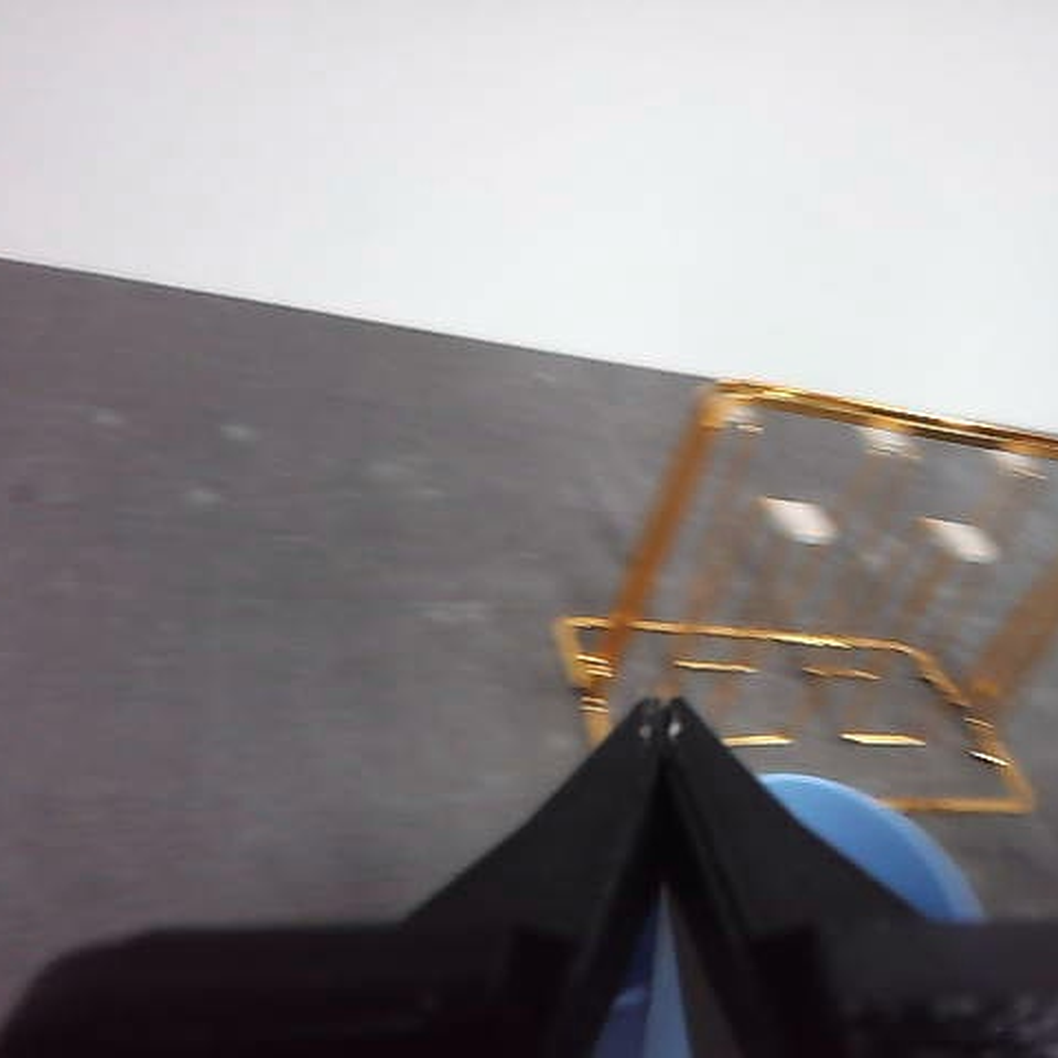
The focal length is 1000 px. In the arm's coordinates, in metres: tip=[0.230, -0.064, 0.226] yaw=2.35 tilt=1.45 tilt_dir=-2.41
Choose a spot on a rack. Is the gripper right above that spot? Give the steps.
Rack: at (911, 419)
Where the gripper would land: below the image
Offset right in the image ≈ 0.118 m
Offset up in the image ≈ 0.277 m
Image right, in the arm's axes = (cos(yaw), sin(yaw)) = (cos(2.35), sin(2.35)) = (-0.703, 0.711)
Image up, in the arm's axes = (-sin(yaw), cos(yaw)) = (-0.711, -0.703)
Move = offset right × image right + offset up × image up = 0.118 × (-0.703, 0.711) + 0.277 × (-0.711, -0.703) = (-0.280, -0.111) m
New position = tip + move = (0.230, -0.064) + (-0.280, -0.111) = (-0.050, -0.175) m
Length of the move = √((-0.280)² + (-0.111)²) = 0.301 m
Lined up (within 0.02 m)? 0.301 ≥ 0.02, so no
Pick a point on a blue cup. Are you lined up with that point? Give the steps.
Blue cup: at (873, 838)
Where the gripper would land: below the image
Offset right in the image ≈ 0.104 m
Offset up in the image ≈ 0.118 m
Image right, in the arm's axes = (cos(yaw), sin(yaw)) = (cos(2.35), sin(2.35)) = (-0.703, 0.711)
Image up, in the arm's axes = (-sin(yaw), cos(yaw)) = (-0.711, -0.703)
Move = offset right × image right + offset up × image up = 0.104 × (-0.703, 0.711) + 0.118 × (-0.711, -0.703) = (-0.157, -0.009) m
New position = tip + move = (0.230, -0.064) + (-0.157, -0.009) = (0.073, -0.073) m
Length of the move = √((-0.157)² + (-0.009)²) = 0.157 m
Lined up (within 0.02 m)? 0.157 ≥ 0.02, so no
